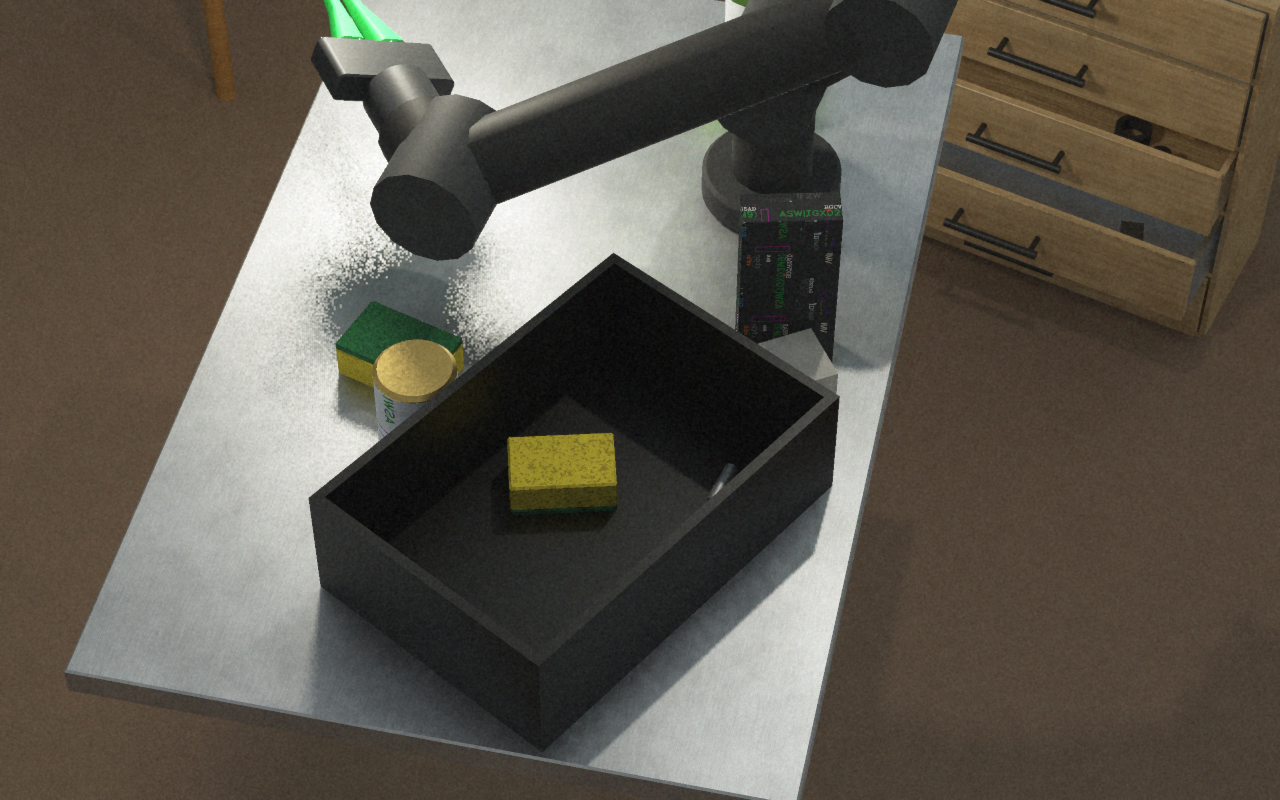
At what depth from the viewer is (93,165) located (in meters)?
3.947

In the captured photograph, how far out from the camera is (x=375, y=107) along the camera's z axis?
8.493 ft

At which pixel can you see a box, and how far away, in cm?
[789,265], 249.3 cm

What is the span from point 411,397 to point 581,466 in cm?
16.2

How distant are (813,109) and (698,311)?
24.0cm

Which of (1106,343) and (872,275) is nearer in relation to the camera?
(872,275)

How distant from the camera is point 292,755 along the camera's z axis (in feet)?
10.797

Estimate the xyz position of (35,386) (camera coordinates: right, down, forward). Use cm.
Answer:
(-78.9, -1.8, 367.3)

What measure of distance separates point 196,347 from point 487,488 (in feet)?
4.311

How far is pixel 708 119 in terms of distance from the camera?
8.268 ft

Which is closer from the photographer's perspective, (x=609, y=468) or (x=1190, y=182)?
(x=609, y=468)

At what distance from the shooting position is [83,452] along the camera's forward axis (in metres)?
3.598

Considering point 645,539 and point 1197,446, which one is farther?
point 1197,446

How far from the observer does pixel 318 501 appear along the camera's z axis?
2.332 metres

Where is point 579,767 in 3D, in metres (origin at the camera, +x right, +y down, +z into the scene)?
(-0.050, 0.301, 2.304)

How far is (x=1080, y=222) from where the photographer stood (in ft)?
11.685

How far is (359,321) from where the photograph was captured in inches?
101.46

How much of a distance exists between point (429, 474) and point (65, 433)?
50.90 inches
